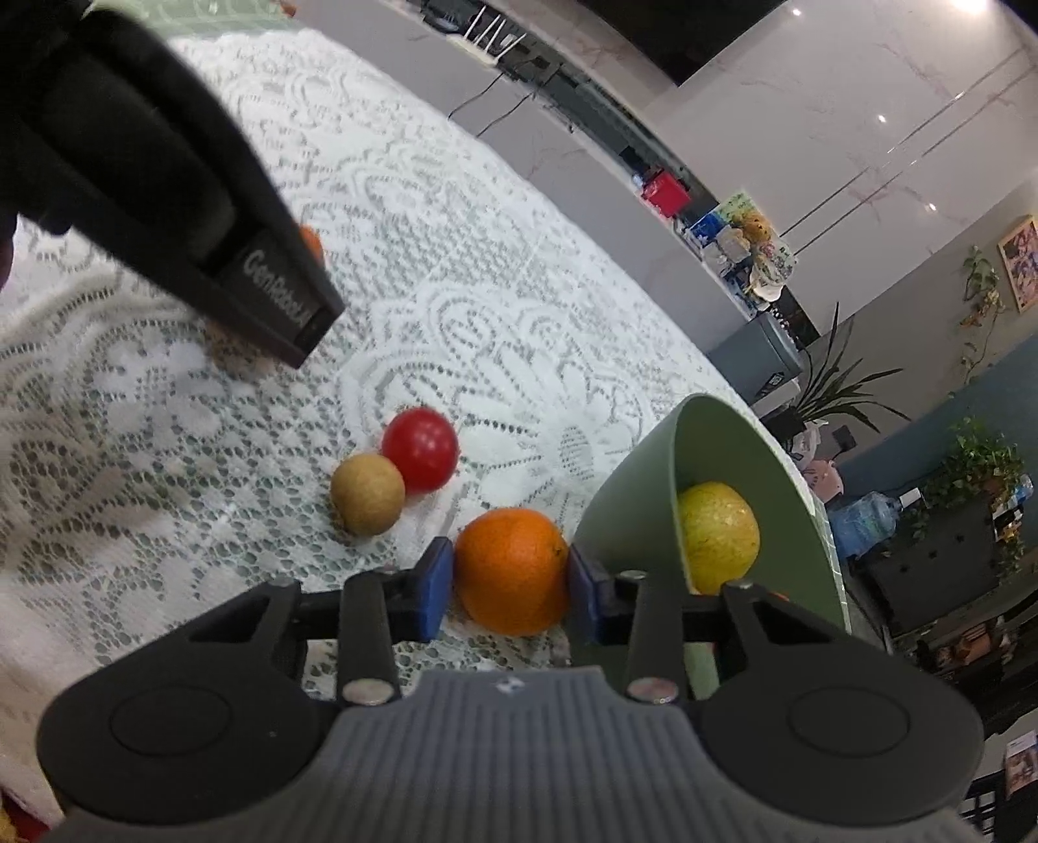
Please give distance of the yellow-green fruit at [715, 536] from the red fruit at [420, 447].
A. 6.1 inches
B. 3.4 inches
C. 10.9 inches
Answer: A.
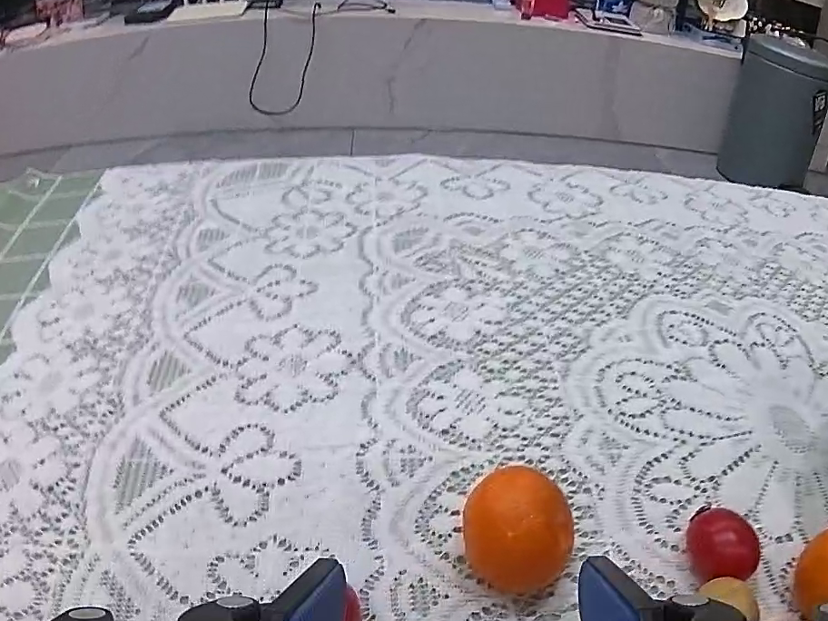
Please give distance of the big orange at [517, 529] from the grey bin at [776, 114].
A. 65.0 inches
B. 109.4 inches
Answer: A.
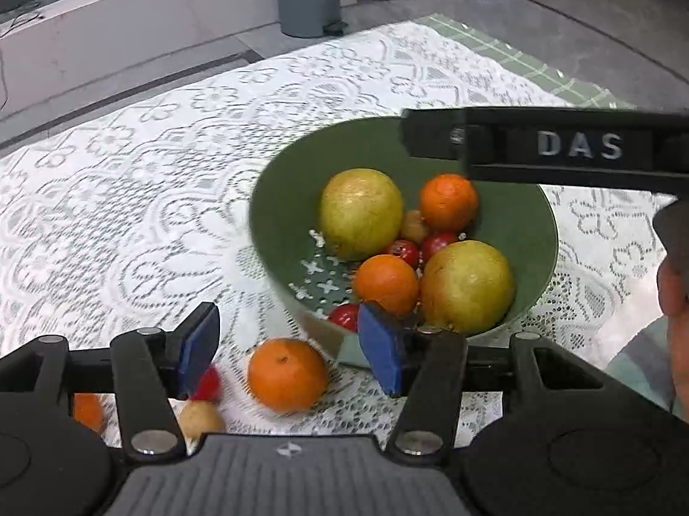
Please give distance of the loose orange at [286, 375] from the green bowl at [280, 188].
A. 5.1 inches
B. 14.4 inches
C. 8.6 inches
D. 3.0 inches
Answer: A.
